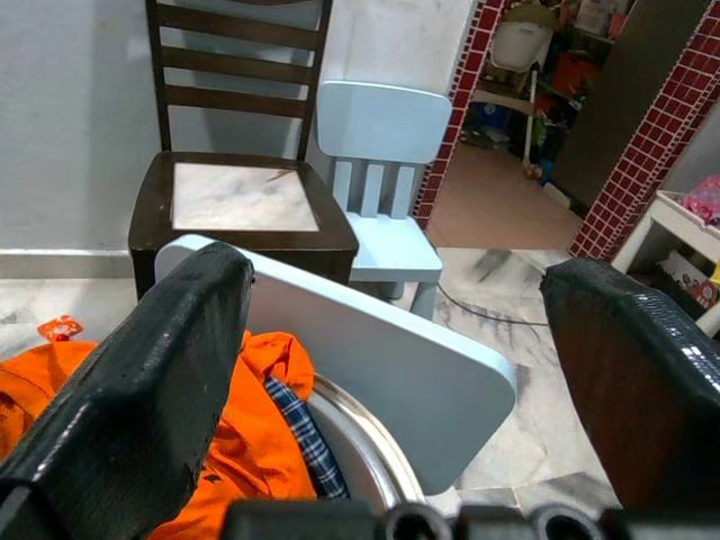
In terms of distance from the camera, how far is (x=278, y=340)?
0.42 meters

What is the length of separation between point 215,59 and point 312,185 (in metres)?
0.34

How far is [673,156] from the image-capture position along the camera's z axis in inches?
63.19

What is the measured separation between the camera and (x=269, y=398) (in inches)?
14.94

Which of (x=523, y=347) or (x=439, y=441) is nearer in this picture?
(x=439, y=441)

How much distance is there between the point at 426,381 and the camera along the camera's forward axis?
0.43 metres

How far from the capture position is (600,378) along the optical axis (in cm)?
7.9

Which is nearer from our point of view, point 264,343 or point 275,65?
point 264,343

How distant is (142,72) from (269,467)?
97.3 centimetres

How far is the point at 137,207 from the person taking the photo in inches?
33.26

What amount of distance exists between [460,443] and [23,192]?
1.16 meters

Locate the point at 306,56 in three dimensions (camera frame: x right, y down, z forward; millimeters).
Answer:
(-124, -487, 1078)

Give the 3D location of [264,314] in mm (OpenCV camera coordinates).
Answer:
(-93, 51, 452)

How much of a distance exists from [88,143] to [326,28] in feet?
2.01

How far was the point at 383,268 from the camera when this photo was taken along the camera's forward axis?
1.10 m

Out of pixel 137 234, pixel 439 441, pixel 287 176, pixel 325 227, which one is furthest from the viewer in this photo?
pixel 287 176

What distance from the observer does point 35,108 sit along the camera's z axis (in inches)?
39.08

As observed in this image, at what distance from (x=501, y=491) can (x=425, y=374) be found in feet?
2.44

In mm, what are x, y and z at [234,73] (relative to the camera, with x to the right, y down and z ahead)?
(-276, -420, 1012)

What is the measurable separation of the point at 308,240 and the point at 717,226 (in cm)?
141.0

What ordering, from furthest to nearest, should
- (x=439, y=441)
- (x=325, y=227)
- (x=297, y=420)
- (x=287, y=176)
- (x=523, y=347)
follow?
(x=523, y=347)
(x=287, y=176)
(x=325, y=227)
(x=439, y=441)
(x=297, y=420)

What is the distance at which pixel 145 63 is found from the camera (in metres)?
1.00

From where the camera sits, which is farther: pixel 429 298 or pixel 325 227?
pixel 429 298
